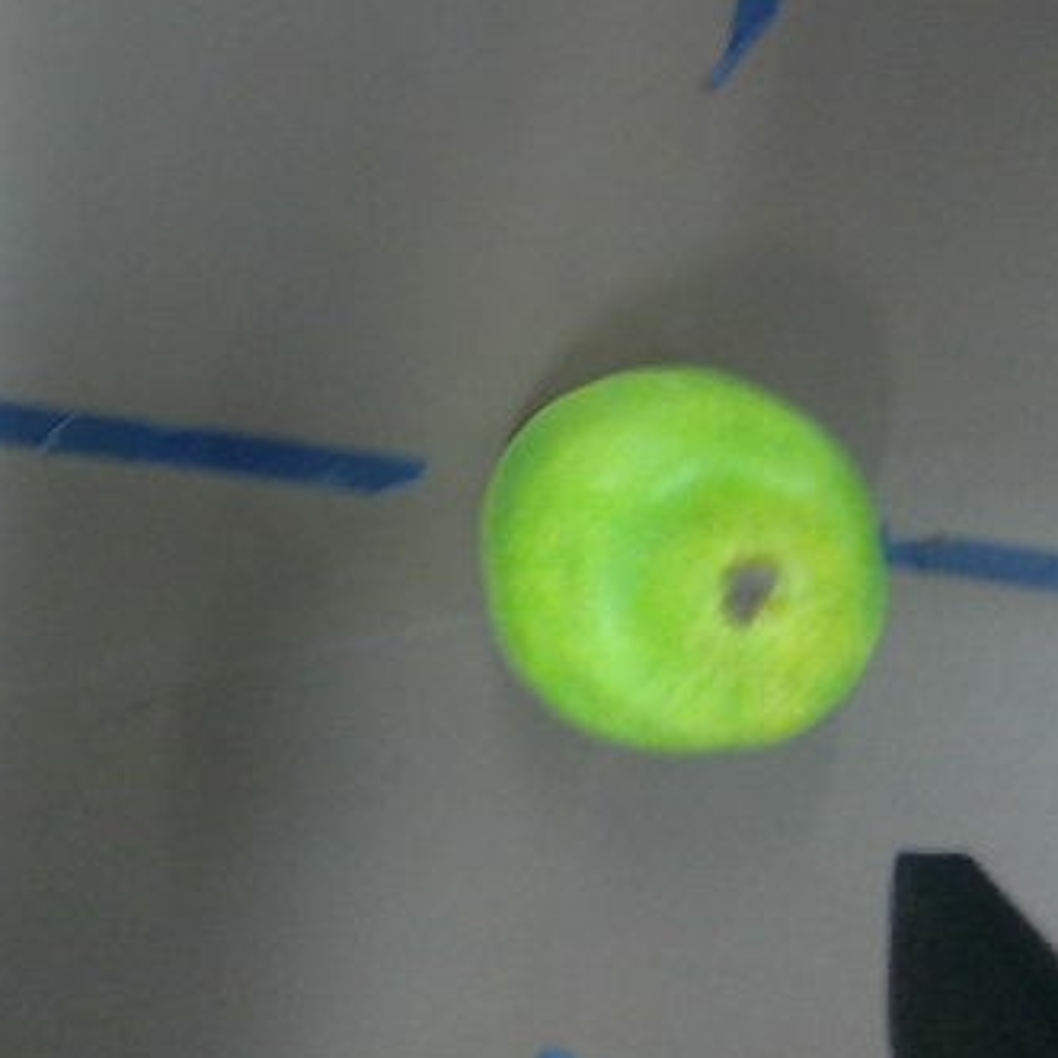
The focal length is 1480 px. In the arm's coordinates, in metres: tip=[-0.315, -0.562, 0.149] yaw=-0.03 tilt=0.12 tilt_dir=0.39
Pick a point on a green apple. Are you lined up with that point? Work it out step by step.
Green apple: pixel (682, 564)
Where the gripper would land: (291, 563)
Gap right in the image ≈ 0.068 m
Gap up in the image ≈ 0.011 m
Image right, in the arm's axes = (cos(yaw), sin(yaw)) = (cos(-0.03), sin(-0.03)) = (1.000, -0.030)
Image up, in the arm's axes = (-sin(yaw), cos(yaw)) = (0.030, 1.000)
Move = gap right × image right + gap up × image up = 0.068 × (1.000, -0.030) + 0.011 × (0.030, 1.000) = (0.068, 0.009) m
Goal = tip + move = (-0.315, -0.562) + (0.068, 0.009) = (-0.247, -0.553) m
Length of the move = √(0.068² + 0.009²) = 0.069 m
Lined up (within 0.02 m)? 0.069 ≥ 0.02, so no
